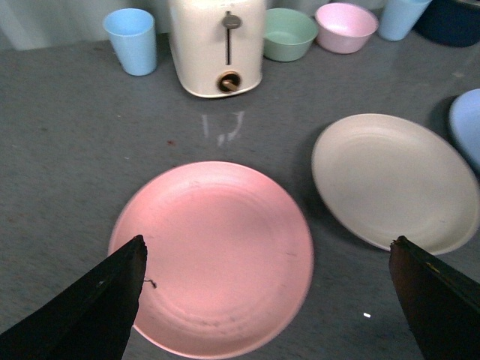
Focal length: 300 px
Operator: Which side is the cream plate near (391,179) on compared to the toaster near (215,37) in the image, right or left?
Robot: right
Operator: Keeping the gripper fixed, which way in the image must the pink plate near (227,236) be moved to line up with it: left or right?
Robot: right
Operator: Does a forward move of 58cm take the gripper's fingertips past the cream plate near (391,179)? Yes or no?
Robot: yes
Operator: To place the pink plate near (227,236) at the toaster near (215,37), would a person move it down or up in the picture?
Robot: up
